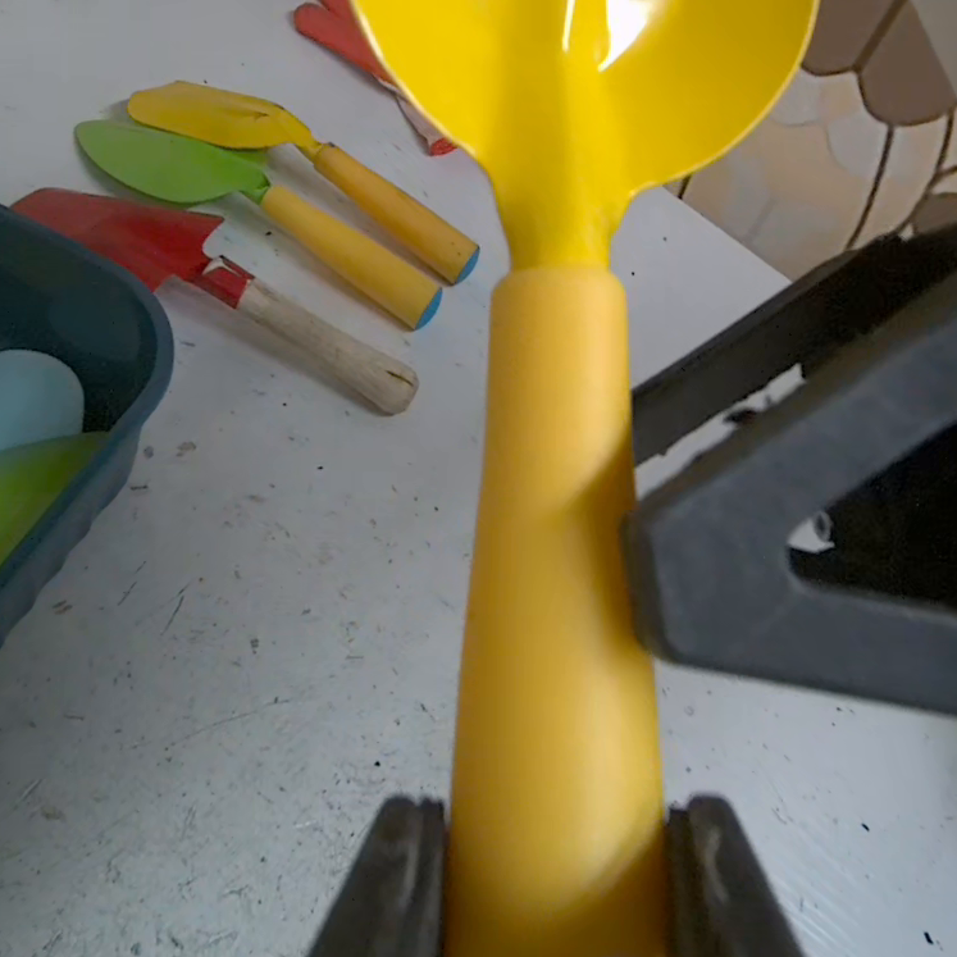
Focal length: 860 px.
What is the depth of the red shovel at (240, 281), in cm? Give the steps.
Actual size: about 18.5 cm
Edges: (75, 191), (415, 377)
Size in pixels = sqrt((415 - 75)^2 + (377 - 191)^2) = 388 px
Distance from the camera = focal length * actual size / size in pixels = 860 * 18.5 / 388 = 41.0 cm
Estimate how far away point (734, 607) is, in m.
0.082
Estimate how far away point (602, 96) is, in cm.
12.3
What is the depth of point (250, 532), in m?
0.349
